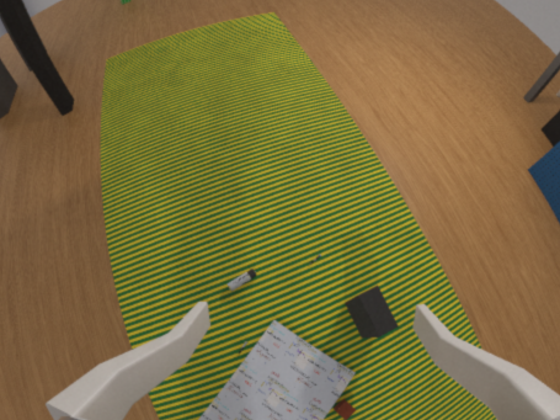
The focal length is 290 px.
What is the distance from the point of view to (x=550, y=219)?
122.0 cm

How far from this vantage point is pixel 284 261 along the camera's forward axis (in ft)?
1.618

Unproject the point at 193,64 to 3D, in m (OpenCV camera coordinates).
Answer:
(-0.245, -0.391, 0.713)

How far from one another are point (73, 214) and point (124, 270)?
1064mm

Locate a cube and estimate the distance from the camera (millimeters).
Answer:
(345, 409), 367 millimeters

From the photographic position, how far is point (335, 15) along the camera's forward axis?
6.435ft

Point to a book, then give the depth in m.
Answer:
(275, 399), 0.389 m

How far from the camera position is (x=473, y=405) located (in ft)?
1.203

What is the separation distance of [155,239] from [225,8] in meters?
2.272

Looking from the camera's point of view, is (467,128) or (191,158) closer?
(191,158)

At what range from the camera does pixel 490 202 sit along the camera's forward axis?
126.4 cm

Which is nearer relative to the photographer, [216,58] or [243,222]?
[243,222]

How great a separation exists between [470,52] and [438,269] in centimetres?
243.4

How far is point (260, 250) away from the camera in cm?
50.1

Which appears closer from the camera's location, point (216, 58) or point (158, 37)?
point (216, 58)

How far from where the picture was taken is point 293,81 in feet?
2.229

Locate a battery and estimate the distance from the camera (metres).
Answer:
(241,280), 0.466 metres

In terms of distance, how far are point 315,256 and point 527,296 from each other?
4.364 feet

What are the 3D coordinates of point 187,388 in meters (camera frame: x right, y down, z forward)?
(-0.159, 0.286, 0.401)

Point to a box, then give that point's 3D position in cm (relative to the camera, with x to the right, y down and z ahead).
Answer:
(371, 313), at (12.1, 14.1, 36.7)

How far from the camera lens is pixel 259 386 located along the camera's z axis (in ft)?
1.307
